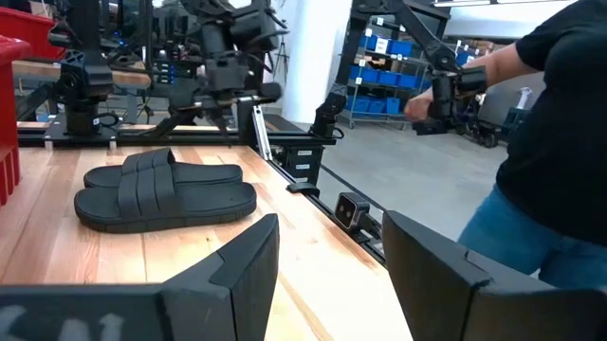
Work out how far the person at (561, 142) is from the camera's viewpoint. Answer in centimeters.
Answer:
About 59.8 centimeters
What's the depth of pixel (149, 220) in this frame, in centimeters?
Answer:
About 38.9 centimeters
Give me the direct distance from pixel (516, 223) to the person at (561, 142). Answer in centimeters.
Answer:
About 20.1 centimeters
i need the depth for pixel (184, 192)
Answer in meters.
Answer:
About 0.459 meters
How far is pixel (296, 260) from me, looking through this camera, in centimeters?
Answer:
About 39.4 centimeters
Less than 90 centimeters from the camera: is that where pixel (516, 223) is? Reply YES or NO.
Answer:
YES
